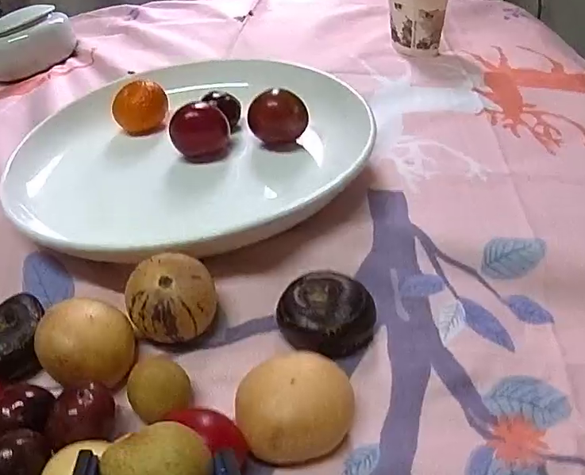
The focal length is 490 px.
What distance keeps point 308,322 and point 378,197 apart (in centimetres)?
11.7

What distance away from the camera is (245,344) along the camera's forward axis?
22.0cm

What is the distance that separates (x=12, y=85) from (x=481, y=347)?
0.64 metres

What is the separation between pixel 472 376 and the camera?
20.1cm

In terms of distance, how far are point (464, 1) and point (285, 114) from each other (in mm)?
529

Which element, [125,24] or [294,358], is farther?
[125,24]

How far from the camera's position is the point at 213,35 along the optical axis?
1.909ft

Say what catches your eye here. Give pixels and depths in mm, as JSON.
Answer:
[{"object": "lidded white bowl", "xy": [28, 42], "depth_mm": 551}, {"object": "paper cup", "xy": [417, 14], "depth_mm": 466}, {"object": "yellow-green fruit", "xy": [155, 472], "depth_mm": 98}]

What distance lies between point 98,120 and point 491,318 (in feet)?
1.08

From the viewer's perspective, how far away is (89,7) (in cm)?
119.8

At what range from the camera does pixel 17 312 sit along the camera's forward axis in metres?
0.21

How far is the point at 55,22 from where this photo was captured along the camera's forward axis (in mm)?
574

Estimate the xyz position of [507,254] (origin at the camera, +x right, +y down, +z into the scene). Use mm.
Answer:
(120, 4, 252)

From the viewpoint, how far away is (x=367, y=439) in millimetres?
181

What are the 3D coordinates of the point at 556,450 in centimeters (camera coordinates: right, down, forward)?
(11.5, 7.7, 16.7)

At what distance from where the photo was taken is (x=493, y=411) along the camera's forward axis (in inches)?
7.32

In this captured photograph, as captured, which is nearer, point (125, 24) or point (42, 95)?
point (42, 95)

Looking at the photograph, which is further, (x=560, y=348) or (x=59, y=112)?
(x=59, y=112)
